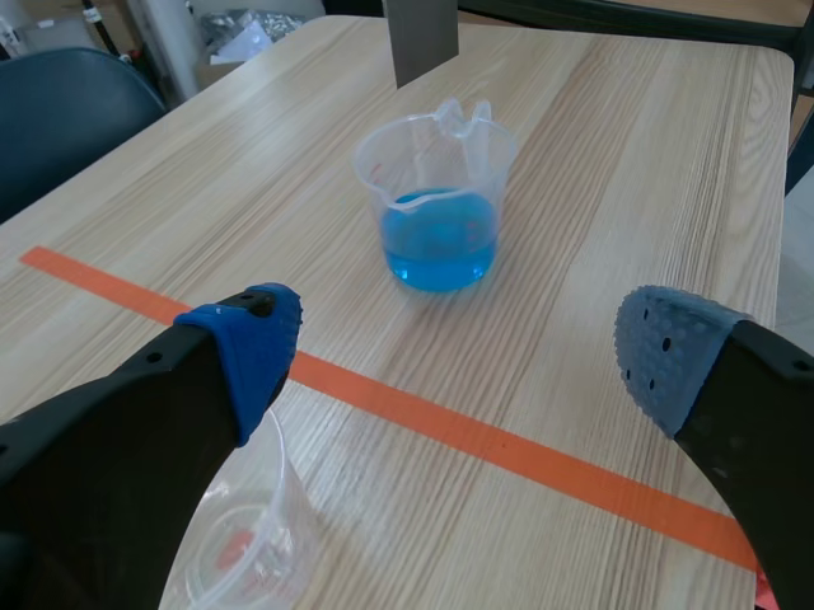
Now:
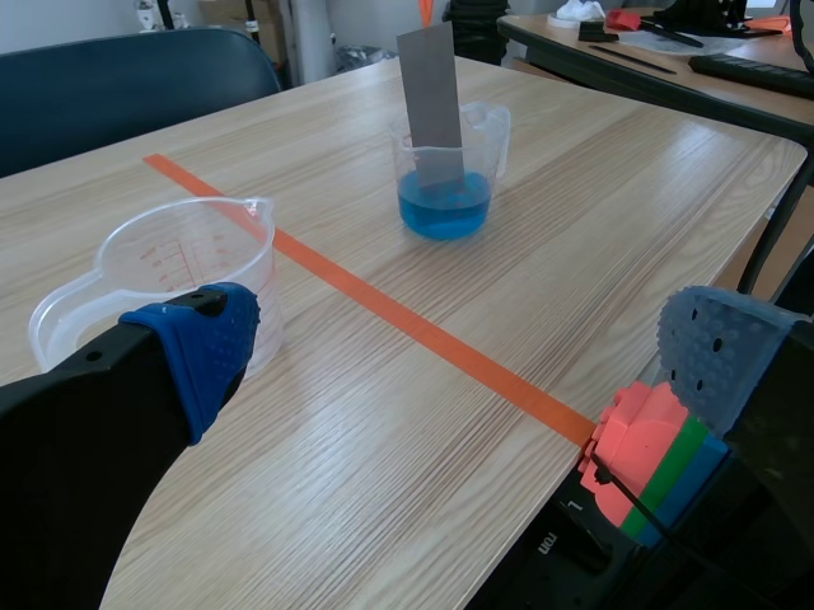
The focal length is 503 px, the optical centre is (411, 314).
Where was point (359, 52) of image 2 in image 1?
[225, 18]
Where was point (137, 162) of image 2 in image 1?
[16, 264]
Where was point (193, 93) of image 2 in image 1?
[56, 142]
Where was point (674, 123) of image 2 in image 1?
[638, 55]
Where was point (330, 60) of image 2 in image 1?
[194, 34]
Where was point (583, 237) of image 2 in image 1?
[611, 238]
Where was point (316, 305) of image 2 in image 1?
[333, 440]
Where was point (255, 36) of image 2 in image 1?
[100, 27]
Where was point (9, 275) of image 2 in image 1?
out of view
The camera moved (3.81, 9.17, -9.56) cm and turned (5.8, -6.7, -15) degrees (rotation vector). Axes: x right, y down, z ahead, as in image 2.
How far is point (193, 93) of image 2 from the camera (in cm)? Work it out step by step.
In image 1: (56, 142)
Lens distortion: small
With the camera's turn undone = (56, 142) rotated by (-5.8, 6.7, 15) degrees = (191, 136)
Shift in y = 136 − 93 = 43 px
Pixels from centre = 136 − 314 = -178 px
Depth = (focal length × move down − pixels from centre × move ahead) ÷ shift = (503 × 9.17 − (-178) × (-9.56)) ÷ 43 = (4612.51 − 1701.68) ÷ 43 = 2910.83 ÷ 43 = 67.7 cm
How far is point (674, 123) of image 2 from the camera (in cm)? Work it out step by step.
In image 1: (638, 55)
Lens distortion: small
With the camera's turn undone = (638, 55) rotated by (-5.8, 6.7, 15) degrees = (757, 176)
Shift in x = 757 − 674 = 83 px
Pixels from centre = 757 − 411 = 346 px
Depth = (focal length × move right − pixels from centre × move ahead) ÷ shift = (503 × 3.81 − 346 × (-9.56)) ÷ 83 = (1916.43 − (-3307.76)) ÷ 83 = 5224.19 ÷ 83 = 62.9 cm
